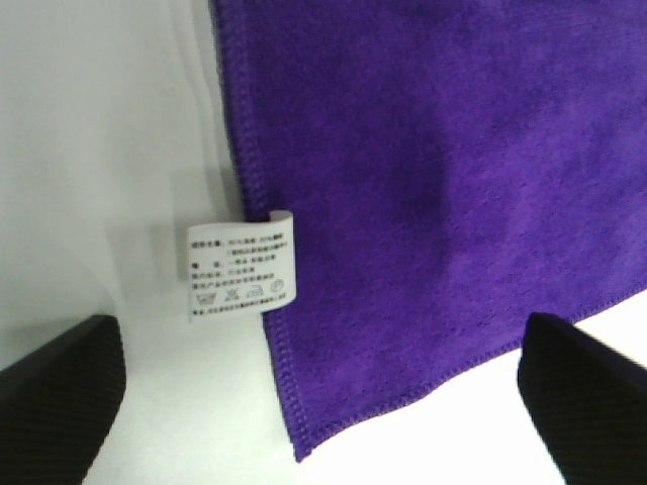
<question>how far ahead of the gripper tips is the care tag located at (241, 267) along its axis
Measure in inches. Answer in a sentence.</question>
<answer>The gripper's remaining advance to be level with the care tag located at (241, 267) is 0.2 inches.</answer>
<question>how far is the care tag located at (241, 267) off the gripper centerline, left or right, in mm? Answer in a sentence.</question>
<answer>The off-center distance of the care tag located at (241, 267) from the gripper centerline is 19 millimeters left.</answer>
